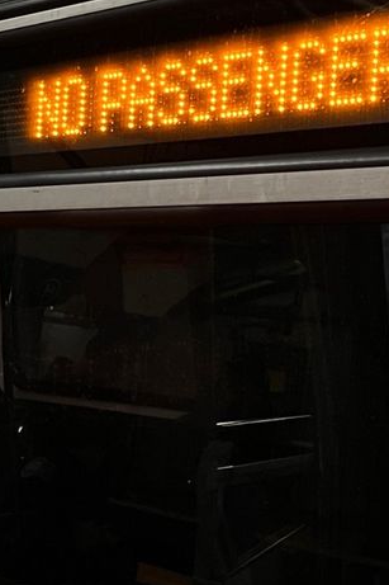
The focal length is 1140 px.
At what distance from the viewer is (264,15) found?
1641 millimetres

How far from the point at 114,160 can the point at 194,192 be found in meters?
0.20

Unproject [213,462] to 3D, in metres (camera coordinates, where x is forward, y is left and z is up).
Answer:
(1.81, -0.03, -0.27)

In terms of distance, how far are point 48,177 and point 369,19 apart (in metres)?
0.60

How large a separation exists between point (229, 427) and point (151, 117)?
1.65ft

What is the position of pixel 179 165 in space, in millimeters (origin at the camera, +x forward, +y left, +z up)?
(1695, 23, 190)

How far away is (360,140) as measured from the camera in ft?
5.03

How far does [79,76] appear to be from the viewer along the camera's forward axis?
1.90 meters

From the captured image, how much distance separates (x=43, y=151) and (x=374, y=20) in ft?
2.13

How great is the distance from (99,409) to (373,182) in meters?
0.72

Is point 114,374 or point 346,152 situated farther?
point 114,374

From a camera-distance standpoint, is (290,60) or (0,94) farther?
(0,94)

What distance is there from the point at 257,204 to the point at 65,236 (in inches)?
18.6

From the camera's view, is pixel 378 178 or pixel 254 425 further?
pixel 254 425

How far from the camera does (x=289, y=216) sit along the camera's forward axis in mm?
1572

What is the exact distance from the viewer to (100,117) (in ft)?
6.14

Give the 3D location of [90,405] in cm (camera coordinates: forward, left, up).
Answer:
(199, 18, -20)

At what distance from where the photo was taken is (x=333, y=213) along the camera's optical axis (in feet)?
5.04

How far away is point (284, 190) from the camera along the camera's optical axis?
1565 millimetres

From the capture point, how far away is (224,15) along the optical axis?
5.50ft

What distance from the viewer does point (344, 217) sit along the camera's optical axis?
153 centimetres
